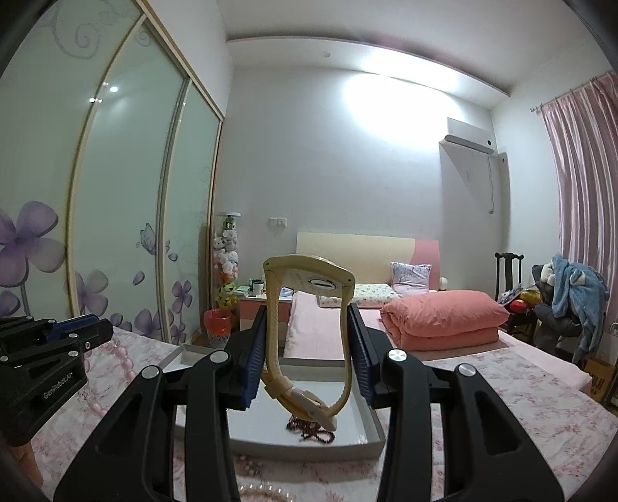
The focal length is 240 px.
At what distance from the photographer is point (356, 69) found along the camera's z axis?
7.160 feet

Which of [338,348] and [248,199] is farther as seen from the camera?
[248,199]

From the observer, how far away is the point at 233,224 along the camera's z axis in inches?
83.46

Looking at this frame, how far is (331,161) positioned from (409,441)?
7.886ft

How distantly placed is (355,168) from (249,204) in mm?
1109

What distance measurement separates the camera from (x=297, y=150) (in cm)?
223.8

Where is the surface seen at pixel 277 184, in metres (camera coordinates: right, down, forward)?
(-0.299, -0.644, 2.247)

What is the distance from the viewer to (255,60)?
2068mm

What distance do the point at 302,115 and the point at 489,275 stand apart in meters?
2.85

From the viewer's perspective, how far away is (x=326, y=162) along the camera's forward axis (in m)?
2.24

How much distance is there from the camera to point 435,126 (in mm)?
2249

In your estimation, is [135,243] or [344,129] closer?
[135,243]

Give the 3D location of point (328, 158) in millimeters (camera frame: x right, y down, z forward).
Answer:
(192, -923, 2243)

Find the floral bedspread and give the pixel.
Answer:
(520, 394)

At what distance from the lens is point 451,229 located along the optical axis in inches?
89.81

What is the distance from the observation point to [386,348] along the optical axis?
80 millimetres

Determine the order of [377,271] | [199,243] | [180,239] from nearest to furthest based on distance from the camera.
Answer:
[180,239], [199,243], [377,271]

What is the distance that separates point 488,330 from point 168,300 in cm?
209.0
